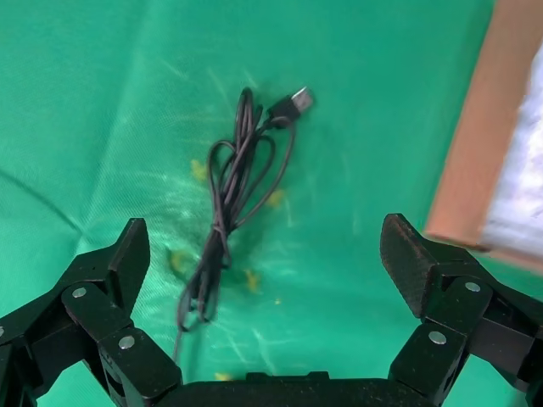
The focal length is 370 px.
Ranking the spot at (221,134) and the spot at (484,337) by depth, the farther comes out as the spot at (221,134).
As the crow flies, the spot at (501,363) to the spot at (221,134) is 18 centimetres.
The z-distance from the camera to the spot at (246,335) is 26 centimetres.
